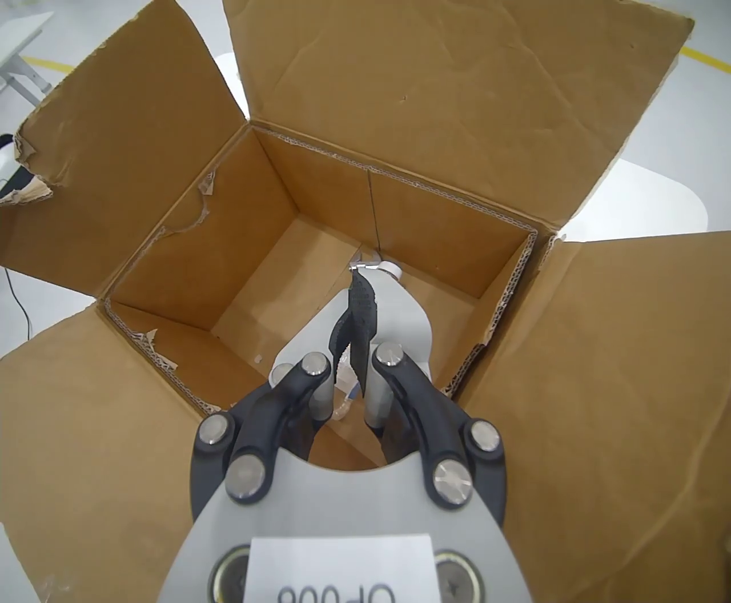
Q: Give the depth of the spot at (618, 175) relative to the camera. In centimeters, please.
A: From where the picture was taken, the spot at (618, 175) is about 35.0 centimeters away.
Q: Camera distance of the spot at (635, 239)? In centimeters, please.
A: The spot at (635, 239) appears at a camera distance of 13.3 centimeters.
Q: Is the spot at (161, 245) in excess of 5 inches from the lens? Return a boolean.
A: True
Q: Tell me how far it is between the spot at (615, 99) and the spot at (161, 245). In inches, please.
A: Straight-line distance, the spot at (615, 99) to the spot at (161, 245): 13.8 inches.
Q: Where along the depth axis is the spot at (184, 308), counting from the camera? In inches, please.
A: The z-distance from the camera to the spot at (184, 308) is 12.6 inches.
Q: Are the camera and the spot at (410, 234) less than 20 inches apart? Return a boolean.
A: True
